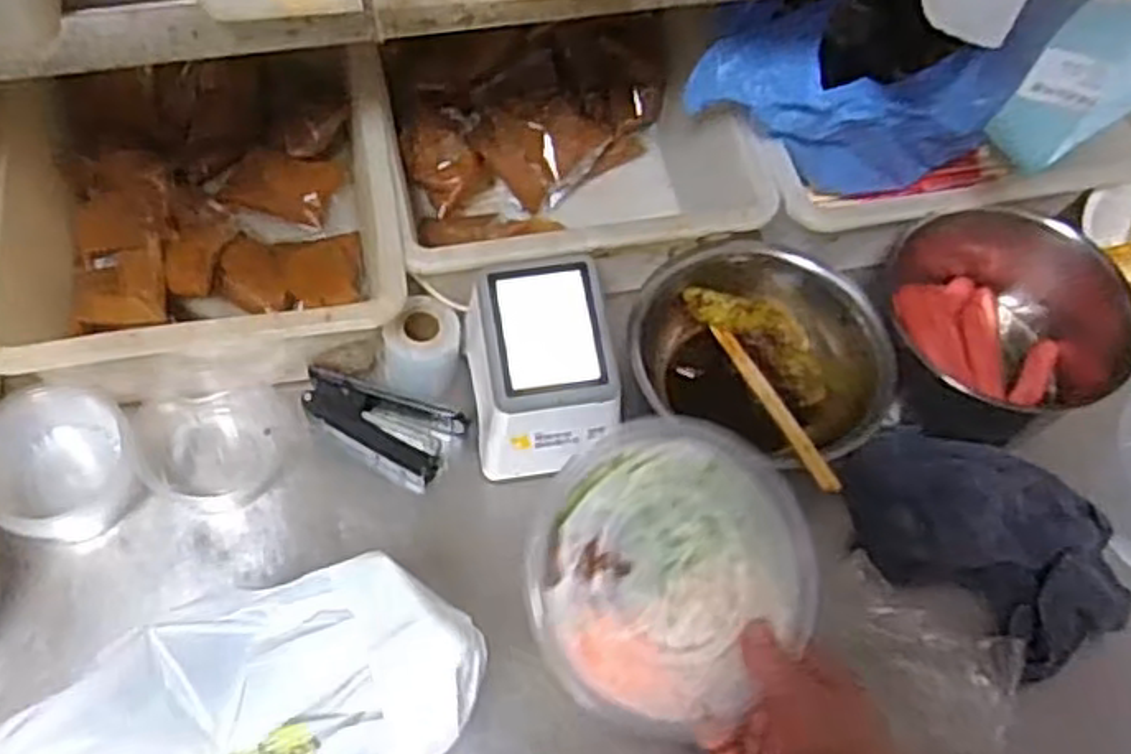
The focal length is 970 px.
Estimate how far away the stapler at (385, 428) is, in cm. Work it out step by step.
Opposite edges: (303, 391), (462, 442)
Physical size ≈ 12.0 cm
Apparent size = √((462 − 303)² + (442 − 391)²) = 167 px
Distance = focal length × physical size ÷ apparent size = 970 × 12.0 ÷ 167 = 69.7 cm
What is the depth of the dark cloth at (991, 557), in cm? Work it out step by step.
Opposite edges: (866, 444), (1119, 632)
Physical size ≈ 21.8 cm
Apparent size = √((1119 − 866)² + (632 − 444)²) = 315 px
Distance = focal length × physical size ÷ apparent size = 970 × 21.8 ÷ 315 = 67.1 cm
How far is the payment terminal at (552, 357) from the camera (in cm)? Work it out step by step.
Opposite edges: (547, 262), (545, 477)
Physical size ≈ 15.1 cm
Apparent size = √((547 − 545)² + (477 − 262)²) = 215 px
Distance = focal length × physical size ÷ apparent size = 970 × 15.1 ÷ 215 = 68.1 cm
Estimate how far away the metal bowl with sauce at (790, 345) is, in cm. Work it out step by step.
Opposite edges: (630, 357), (895, 357)
Physical size ≈ 19.8 cm
Apparent size = 895 − 630 = 265 px
Distance = focal length × physical size ÷ apparent size = 970 × 19.8 ÷ 265 = 72.5 cm
